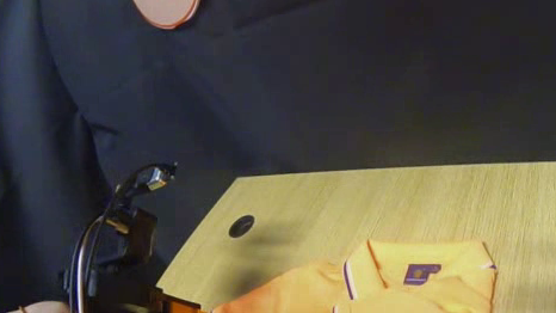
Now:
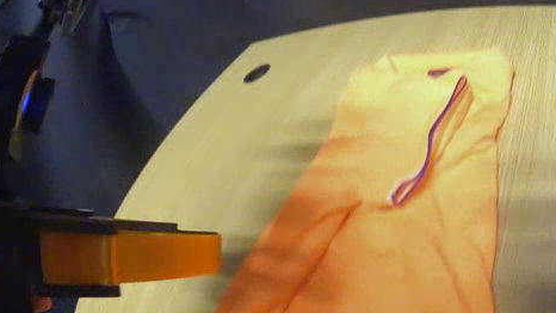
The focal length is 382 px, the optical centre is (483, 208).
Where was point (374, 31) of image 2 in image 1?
[357, 185]
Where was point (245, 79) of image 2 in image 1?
[233, 228]
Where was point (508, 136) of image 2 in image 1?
out of view
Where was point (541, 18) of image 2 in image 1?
[526, 177]
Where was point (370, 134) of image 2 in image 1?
out of view
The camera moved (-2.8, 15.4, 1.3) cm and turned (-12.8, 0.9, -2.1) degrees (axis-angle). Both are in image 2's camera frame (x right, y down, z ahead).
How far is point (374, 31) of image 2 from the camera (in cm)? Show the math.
Same point in image 1: (357, 185)
Lens distortion: too large to triangulate
Depth ~ 55.8 cm
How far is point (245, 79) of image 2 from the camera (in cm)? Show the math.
Same point in image 1: (233, 228)
Lens distortion: too large to triangulate
Depth ~ 56.5 cm
